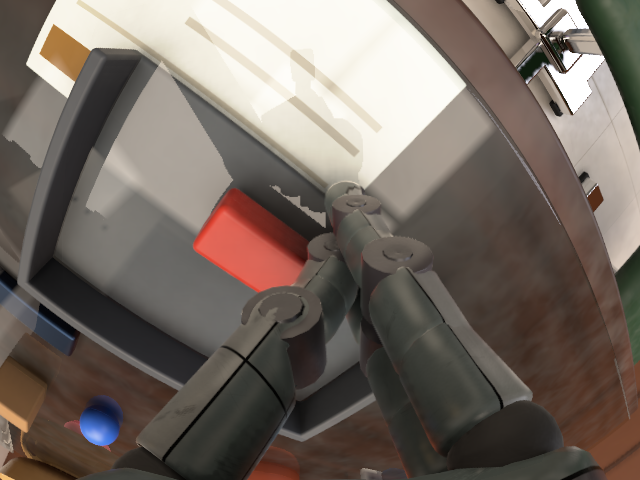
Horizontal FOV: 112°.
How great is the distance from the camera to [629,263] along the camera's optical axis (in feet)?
1.747

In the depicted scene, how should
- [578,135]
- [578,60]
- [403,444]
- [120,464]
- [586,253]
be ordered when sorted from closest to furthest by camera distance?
[120,464] → [403,444] → [586,253] → [578,60] → [578,135]

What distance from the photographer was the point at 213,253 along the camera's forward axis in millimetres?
118

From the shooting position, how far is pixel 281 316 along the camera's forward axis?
7.4 centimetres

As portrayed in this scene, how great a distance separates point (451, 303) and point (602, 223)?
1583 mm

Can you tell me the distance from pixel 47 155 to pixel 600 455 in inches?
91.96

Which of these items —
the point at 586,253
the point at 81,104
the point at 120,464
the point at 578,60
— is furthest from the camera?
the point at 578,60

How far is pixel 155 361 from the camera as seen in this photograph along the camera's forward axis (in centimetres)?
15.4

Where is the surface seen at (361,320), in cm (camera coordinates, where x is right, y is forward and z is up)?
(1.2, 9.0, -2.3)

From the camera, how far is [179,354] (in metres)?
0.170

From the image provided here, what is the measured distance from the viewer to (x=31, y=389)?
0.196 m

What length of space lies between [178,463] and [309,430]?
164mm

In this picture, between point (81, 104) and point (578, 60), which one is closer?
point (81, 104)

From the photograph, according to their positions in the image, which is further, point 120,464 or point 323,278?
point 323,278

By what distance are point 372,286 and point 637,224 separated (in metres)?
1.865

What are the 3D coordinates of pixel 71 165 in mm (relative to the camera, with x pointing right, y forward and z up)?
(-105, 108, 31)

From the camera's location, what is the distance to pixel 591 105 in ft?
2.721

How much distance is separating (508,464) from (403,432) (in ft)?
0.117

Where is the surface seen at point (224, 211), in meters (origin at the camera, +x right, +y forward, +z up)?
(-0.033, 0.111, 0.010)

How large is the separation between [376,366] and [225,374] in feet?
0.129

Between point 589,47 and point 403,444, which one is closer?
point 403,444

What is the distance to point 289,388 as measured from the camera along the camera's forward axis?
0.064m

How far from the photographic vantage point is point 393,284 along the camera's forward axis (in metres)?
0.068
